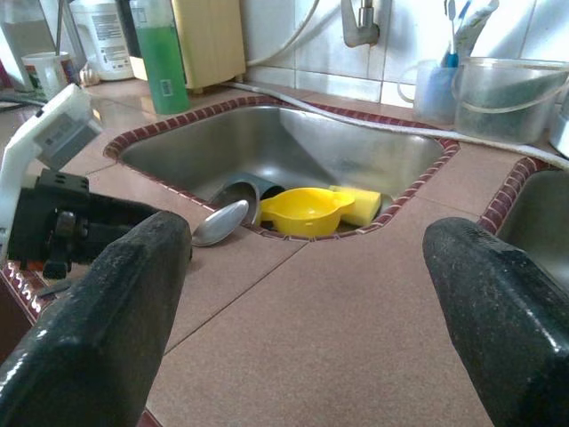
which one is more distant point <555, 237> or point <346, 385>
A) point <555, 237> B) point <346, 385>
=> A
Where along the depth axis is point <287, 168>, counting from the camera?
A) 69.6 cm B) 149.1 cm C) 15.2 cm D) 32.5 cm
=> A
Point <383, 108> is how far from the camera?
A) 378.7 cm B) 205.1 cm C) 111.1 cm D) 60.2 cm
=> D
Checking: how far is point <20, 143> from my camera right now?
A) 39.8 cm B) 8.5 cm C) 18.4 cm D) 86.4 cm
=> C
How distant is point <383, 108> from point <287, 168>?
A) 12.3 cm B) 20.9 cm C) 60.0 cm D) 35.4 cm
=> B
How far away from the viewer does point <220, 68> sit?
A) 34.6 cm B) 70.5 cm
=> B
